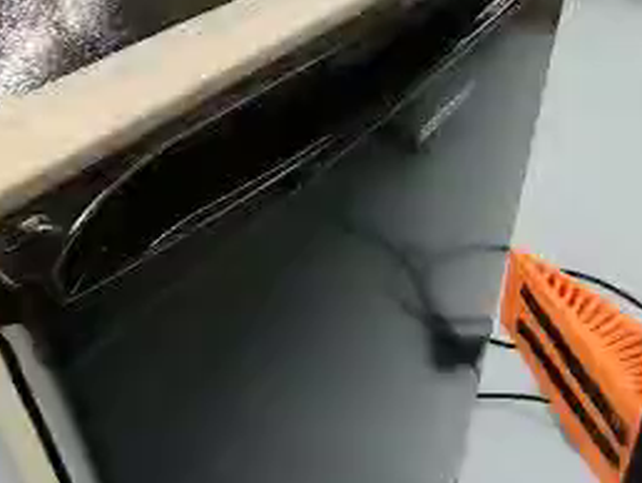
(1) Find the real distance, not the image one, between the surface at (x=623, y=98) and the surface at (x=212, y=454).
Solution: 194.1 cm
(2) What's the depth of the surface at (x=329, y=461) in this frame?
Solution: 39.4 cm
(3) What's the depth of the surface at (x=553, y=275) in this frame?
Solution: 17.0 cm
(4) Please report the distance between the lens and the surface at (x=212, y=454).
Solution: 26.3 cm
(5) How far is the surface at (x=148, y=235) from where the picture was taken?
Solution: 17.7 cm
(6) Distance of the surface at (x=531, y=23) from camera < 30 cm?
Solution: No
